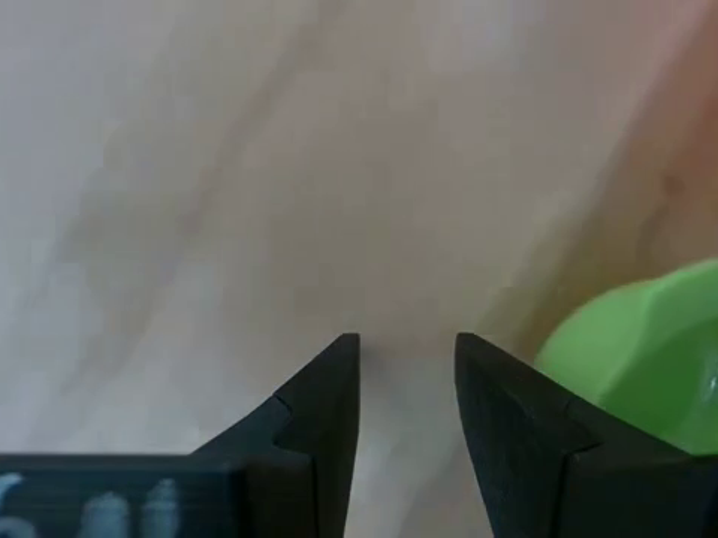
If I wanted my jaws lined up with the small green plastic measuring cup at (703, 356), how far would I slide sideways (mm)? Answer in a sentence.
The side offset from the fingertips to the small green plastic measuring cup at (703, 356) works out to 58 mm right.
